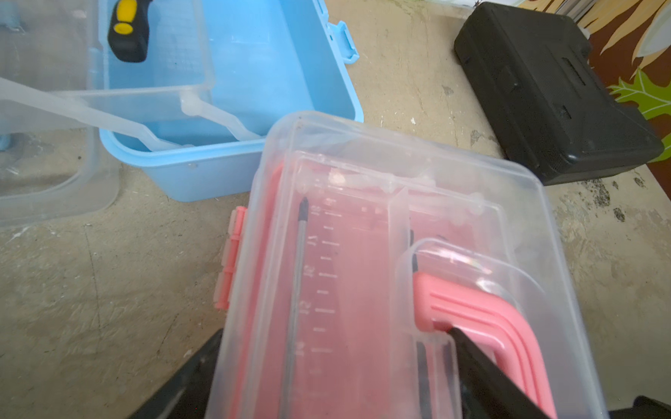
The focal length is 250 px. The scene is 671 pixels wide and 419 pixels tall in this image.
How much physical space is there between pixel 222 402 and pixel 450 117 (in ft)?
1.126

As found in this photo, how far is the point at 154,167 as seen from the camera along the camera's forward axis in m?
0.142

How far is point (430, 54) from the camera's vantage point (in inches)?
14.11

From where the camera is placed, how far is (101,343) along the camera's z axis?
164 mm

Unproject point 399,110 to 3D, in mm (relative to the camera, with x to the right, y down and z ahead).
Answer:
(76, -111, 299)

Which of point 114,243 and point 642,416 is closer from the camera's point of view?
point 642,416

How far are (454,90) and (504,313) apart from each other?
0.324 m

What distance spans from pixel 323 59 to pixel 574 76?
1.075ft

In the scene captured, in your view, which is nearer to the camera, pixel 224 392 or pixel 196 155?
pixel 224 392

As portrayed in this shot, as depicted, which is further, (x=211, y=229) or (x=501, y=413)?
(x=211, y=229)

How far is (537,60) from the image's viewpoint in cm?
29.9

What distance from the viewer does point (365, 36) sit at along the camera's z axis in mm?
336

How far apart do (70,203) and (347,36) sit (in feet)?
0.892

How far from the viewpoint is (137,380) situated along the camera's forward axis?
162 mm

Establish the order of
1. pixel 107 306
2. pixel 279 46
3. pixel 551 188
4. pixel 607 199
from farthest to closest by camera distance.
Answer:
pixel 607 199
pixel 551 188
pixel 279 46
pixel 107 306

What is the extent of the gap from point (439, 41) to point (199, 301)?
17.30 inches

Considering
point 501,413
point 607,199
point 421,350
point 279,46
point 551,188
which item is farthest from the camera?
point 607,199

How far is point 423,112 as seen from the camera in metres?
0.309

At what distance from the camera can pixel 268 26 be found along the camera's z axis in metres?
0.290

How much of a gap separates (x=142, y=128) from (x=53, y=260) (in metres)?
0.115

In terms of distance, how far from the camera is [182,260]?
0.622 ft

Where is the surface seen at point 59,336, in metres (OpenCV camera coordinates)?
(-0.167, 0.072, 0.161)

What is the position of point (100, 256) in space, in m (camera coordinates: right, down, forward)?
(-0.160, 0.030, 0.179)
